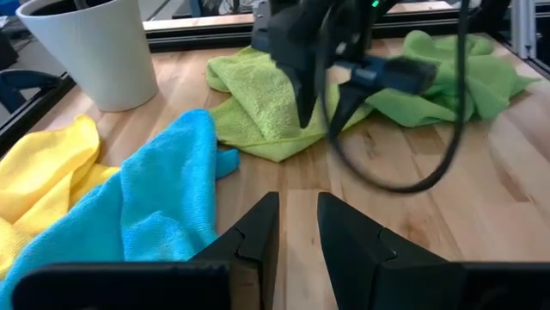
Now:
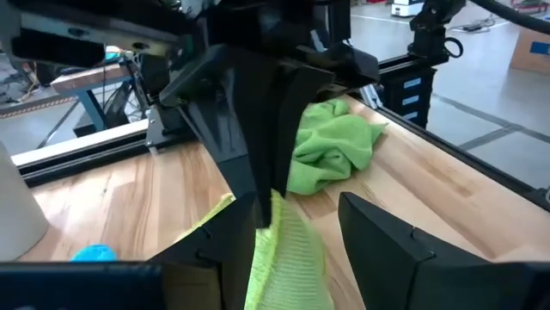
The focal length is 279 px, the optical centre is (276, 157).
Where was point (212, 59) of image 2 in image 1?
moved
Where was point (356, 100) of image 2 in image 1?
[500, 43]
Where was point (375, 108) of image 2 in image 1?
[524, 58]
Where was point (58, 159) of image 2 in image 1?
[169, 33]
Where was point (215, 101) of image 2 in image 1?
moved
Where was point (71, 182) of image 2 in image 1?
[178, 56]
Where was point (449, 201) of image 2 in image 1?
out of view
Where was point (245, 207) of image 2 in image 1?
on the gripper
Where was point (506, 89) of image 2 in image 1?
out of view
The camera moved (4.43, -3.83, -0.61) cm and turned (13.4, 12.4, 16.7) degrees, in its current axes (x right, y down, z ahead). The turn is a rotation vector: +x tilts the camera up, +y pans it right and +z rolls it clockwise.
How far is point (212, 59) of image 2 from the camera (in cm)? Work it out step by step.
Same point in image 1: it moved, so can't triangulate
Depth ≈ 11.8 cm
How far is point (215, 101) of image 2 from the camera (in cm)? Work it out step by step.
Same point in image 1: it moved, so can't triangulate
Depth ≈ 13.8 cm
